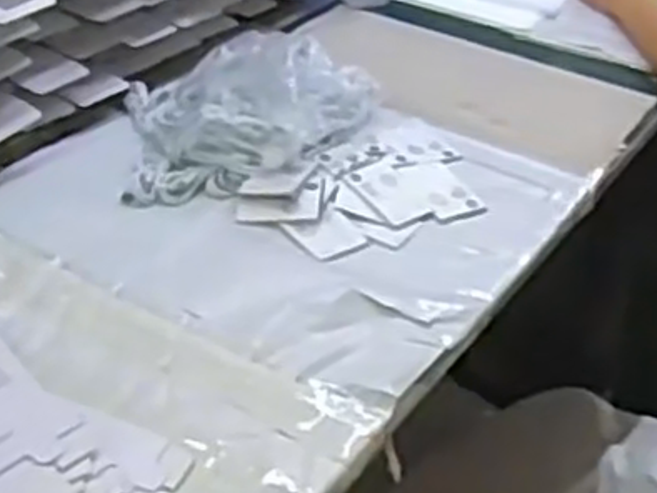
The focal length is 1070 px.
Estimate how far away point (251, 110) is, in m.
0.90
